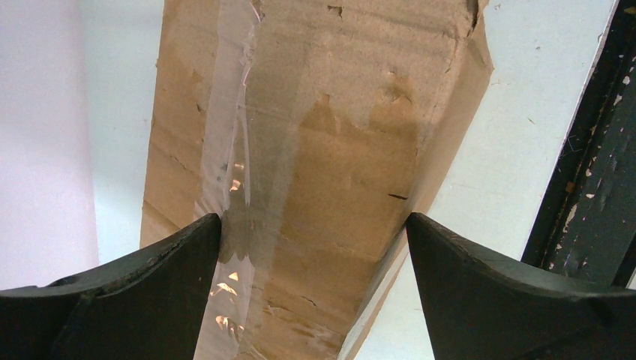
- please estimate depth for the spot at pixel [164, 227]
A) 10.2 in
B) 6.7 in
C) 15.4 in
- B) 6.7 in
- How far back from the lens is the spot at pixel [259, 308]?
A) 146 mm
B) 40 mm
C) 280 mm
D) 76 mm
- A) 146 mm
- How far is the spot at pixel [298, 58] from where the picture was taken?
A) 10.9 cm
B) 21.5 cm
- A) 10.9 cm
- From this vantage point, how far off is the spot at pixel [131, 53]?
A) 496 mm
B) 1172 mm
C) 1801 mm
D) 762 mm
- A) 496 mm
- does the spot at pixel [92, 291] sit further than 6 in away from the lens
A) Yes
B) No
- B) No
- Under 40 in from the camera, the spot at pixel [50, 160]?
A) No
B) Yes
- B) Yes
